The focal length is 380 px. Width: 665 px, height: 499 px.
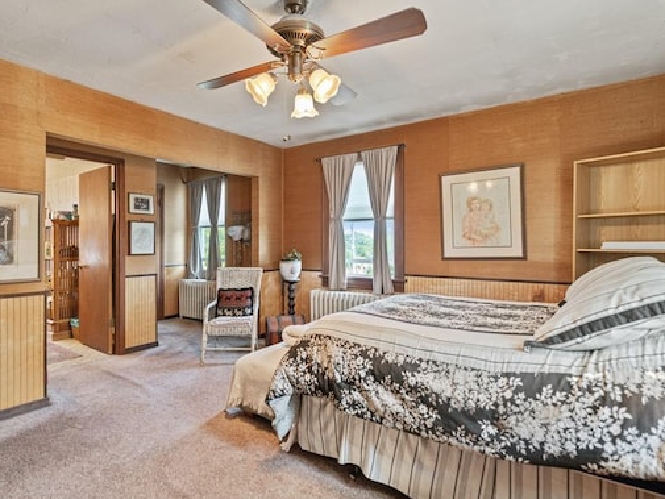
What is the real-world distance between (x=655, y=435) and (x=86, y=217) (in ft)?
17.2

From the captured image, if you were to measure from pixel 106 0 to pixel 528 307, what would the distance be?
3.28m

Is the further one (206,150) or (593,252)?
(206,150)

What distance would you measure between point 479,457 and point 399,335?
0.61 meters

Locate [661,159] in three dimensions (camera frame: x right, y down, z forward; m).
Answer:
(2.44, -0.67, 3.05)

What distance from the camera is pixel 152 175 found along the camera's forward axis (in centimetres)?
446

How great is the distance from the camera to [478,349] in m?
1.72

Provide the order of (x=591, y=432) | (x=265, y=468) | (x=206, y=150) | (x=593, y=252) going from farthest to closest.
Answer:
(x=206, y=150) → (x=593, y=252) → (x=265, y=468) → (x=591, y=432)

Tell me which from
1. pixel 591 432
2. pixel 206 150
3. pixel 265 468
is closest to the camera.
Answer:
pixel 591 432

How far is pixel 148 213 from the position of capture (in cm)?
442

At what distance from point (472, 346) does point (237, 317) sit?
288cm

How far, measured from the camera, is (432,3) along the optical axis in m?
2.08

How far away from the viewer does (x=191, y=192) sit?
624 cm

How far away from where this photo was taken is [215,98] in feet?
10.8

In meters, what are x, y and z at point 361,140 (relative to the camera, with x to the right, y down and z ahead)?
(0.32, -1.29, 4.50)

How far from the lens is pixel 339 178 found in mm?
4570

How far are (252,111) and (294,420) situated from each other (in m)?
2.80

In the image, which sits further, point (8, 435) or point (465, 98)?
point (465, 98)

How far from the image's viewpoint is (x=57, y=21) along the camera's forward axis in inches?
81.3

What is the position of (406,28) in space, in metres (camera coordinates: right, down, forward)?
(0.32, -0.97, 1.68)

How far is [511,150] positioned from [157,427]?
146 inches

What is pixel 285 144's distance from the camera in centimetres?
491

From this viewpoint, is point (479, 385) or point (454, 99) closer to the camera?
point (479, 385)
